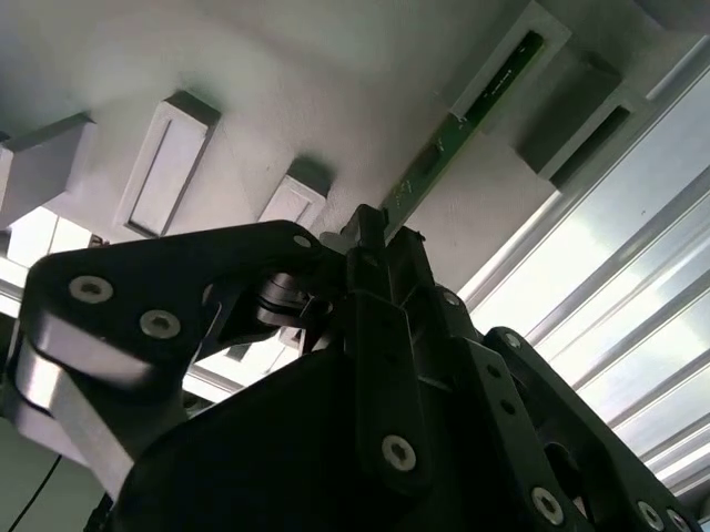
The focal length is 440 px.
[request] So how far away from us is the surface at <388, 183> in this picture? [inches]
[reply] 6.7
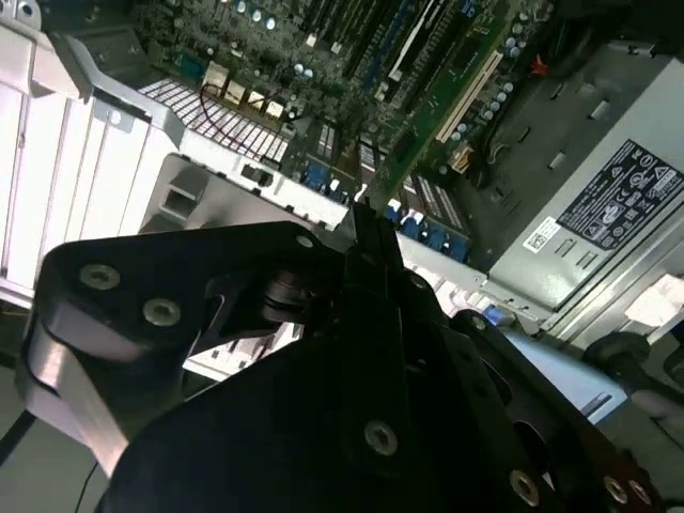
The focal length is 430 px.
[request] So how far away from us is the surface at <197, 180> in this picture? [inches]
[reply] 17.2
